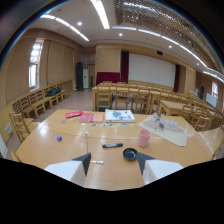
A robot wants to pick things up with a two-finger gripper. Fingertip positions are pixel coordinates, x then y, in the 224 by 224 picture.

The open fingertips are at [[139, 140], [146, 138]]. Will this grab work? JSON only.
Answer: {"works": false, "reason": "slips"}

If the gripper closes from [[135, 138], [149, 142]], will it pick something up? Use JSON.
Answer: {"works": false, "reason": "slips"}

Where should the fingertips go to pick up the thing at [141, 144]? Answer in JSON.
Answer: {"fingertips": [[137, 136], [149, 140]]}

